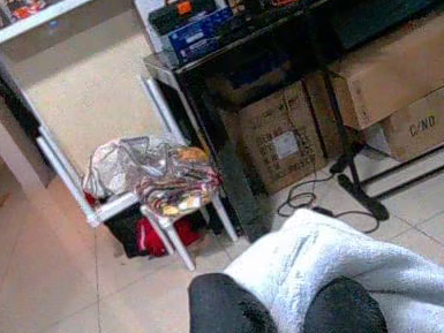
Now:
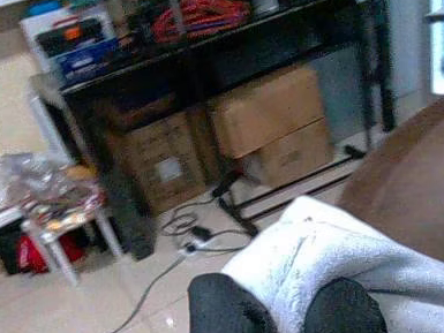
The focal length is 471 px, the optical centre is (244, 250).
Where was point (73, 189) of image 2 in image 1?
[188, 172]
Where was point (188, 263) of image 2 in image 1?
hidden
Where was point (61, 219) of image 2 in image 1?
[177, 204]
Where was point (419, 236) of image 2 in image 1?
out of view
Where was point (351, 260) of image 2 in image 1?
moved
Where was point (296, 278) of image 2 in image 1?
moved
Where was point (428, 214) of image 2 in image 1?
out of view
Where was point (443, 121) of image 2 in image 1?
out of view
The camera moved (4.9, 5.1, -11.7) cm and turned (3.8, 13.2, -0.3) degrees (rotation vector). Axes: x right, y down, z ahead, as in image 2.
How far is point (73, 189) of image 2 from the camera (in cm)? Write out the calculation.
In image 1: (188, 172)
Lens distortion: small
Without the rotation = (188, 172) rotated by (-3.8, -13.2, 0.3) degrees = (74, 200)
Disparity in y = 200 − 189 = 11 px
Pixels from centre = 200 − 250 = -50 px
Depth = (focal length × move down − pixels from centre × move ahead) / disparity = (471 × 5.1 − (-50) × (-11.7)) / 11 = (2402.1 − 585) / 11 = 1817.1 / 11 = 165.2 cm
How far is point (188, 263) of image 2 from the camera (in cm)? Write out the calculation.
In image 1: hidden, so can't triangulate
Depth by eye ≈ 173.2 cm
